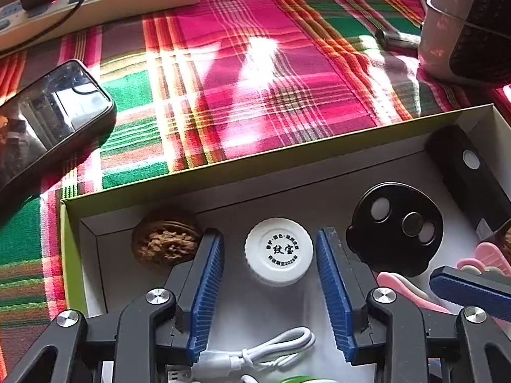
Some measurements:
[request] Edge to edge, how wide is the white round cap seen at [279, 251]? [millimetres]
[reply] Looks like 27 millimetres.
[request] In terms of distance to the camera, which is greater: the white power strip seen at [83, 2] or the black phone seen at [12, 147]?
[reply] That would be the white power strip.
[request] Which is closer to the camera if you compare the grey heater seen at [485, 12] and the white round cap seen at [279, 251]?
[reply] The white round cap sits closer.
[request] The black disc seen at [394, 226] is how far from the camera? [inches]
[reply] Approximately 5 inches.
